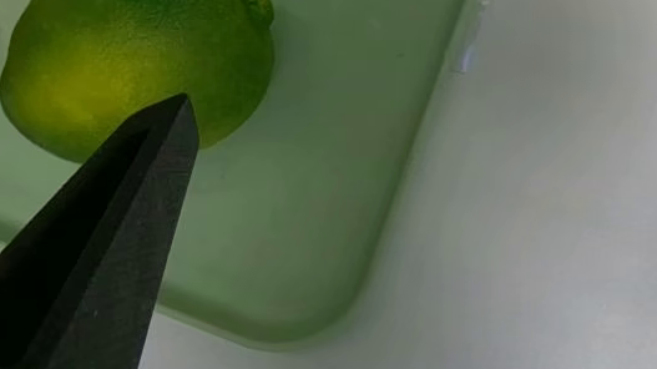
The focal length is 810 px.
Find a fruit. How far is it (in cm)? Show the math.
Location: (141, 43)
Edge pixels: (3, 65), (272, 34)
Size in the image = √((272 − 3)² + (65 − 34)²) = 271 px
Physical size ≈ 7.9 cm
Distance from the camera = focal length × physical size ÷ size in the image = 810 × 7.9 ÷ 271 = 23.6 cm
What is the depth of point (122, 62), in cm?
22.6
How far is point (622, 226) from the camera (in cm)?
27.3
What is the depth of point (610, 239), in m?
0.273
